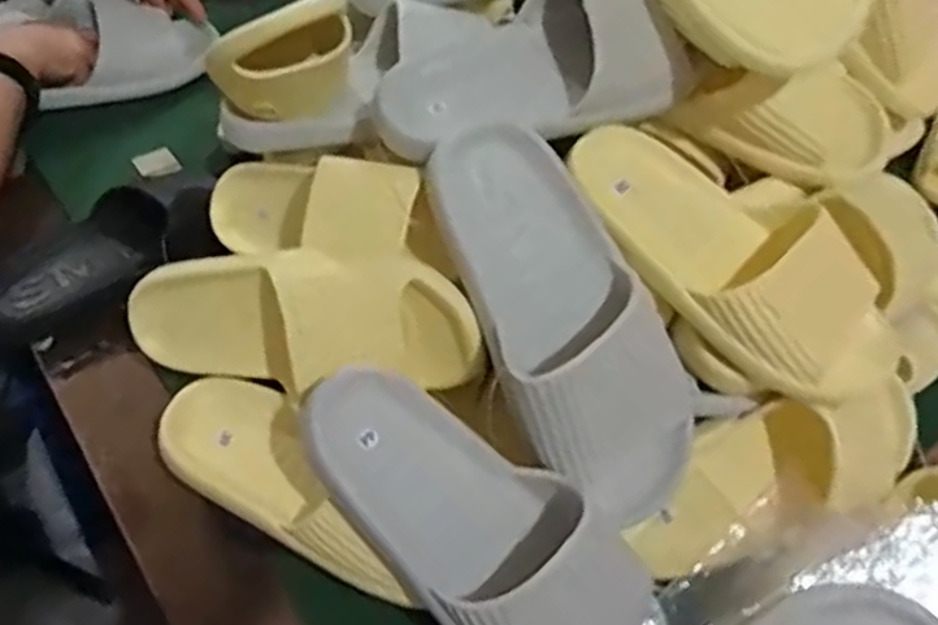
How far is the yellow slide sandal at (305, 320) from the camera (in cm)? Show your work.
Opposite edges: (129, 327), (477, 320)
Real size ~ 24.1 cm
Size in pixels = sqrt((477 - 129)**2 + (327 - 320)**2) = 348 px
Focal length ~ 810 px
Distance from the camera = focal length * real size / size in pixels = 810 * 24.1 / 348 = 56.1 cm
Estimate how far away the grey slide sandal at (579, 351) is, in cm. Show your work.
Opposite edges: (469, 129), (660, 510)
Real size ~ 27.2 cm
Size in pixels = sqrt((660 - 469)**2 + (510 - 129)**2) = 426 px
Distance from the camera = focal length * real size / size in pixels = 810 * 27.2 / 426 = 51.7 cm
